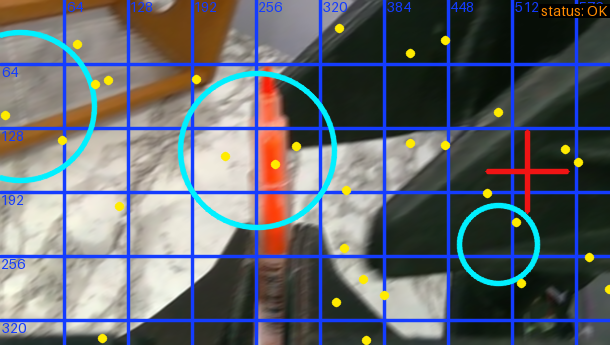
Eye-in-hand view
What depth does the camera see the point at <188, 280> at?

471 mm.

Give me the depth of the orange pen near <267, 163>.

117 mm.

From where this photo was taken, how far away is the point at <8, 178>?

477 mm.

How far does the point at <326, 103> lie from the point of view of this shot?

147 mm.

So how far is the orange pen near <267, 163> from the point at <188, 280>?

377 mm.

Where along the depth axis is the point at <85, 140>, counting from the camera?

539 mm.

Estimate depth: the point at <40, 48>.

606 mm.

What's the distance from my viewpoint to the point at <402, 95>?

158 mm.

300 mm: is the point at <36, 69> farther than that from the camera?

Yes.

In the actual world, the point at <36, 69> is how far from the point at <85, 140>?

111 mm.

